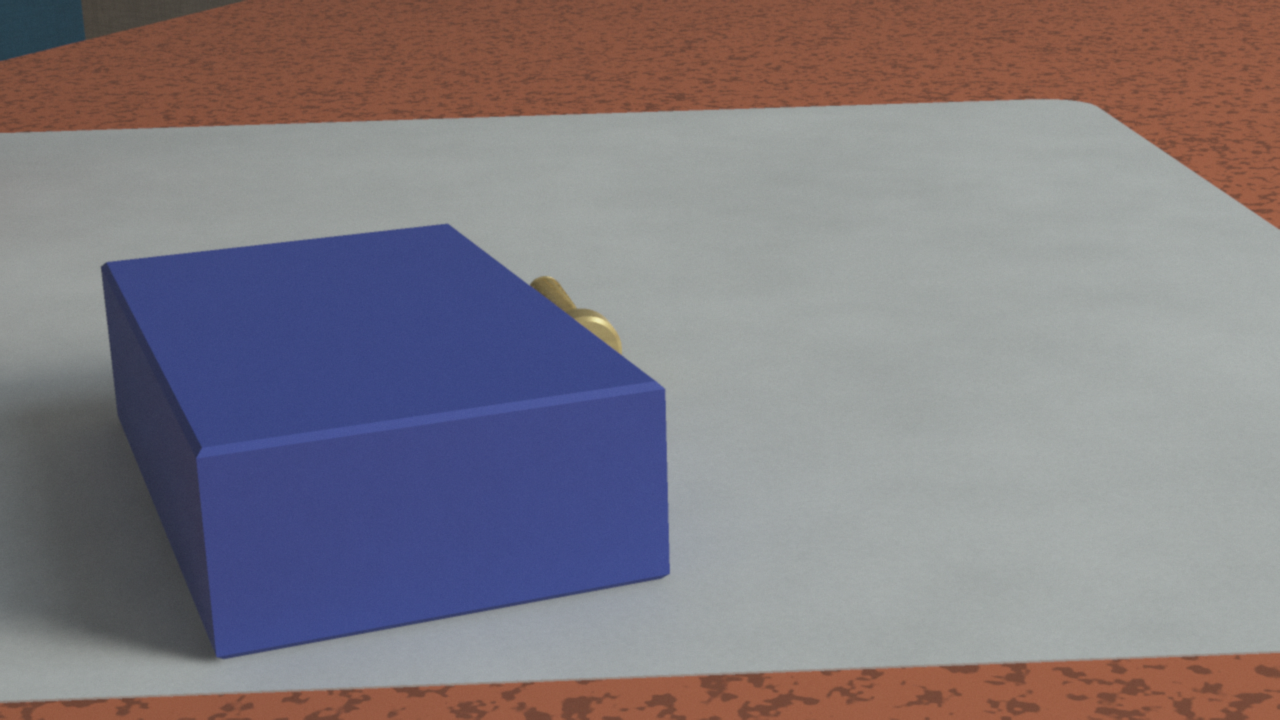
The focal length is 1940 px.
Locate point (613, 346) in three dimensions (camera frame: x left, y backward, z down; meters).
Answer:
(0.004, -0.293, -0.002)

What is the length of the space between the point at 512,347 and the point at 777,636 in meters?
0.049

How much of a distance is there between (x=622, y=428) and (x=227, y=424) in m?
0.043

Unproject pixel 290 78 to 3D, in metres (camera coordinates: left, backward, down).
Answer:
(0.107, -0.592, -0.086)

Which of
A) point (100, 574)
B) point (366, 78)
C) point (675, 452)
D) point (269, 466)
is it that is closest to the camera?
point (269, 466)

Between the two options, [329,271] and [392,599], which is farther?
[329,271]

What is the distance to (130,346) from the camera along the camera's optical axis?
252mm

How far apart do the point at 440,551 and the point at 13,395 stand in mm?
114

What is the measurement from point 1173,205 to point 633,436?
8.48 inches

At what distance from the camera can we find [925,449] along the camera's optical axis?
10.43 inches

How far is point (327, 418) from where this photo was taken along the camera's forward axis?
20.9cm

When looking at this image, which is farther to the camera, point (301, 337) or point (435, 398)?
point (301, 337)

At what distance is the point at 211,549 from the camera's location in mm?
204

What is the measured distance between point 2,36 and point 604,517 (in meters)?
1.000

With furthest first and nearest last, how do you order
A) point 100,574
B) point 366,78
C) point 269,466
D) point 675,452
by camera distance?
point 366,78, point 675,452, point 100,574, point 269,466

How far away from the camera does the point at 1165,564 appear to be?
0.226m

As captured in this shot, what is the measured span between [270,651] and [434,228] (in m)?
0.097

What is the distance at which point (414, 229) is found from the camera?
292 mm

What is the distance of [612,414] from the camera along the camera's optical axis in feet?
0.711

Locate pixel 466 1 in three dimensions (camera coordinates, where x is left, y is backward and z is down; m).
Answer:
(0.069, -0.766, -0.142)

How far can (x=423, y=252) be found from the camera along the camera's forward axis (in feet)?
0.913

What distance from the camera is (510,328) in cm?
24.0

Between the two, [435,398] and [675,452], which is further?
[675,452]
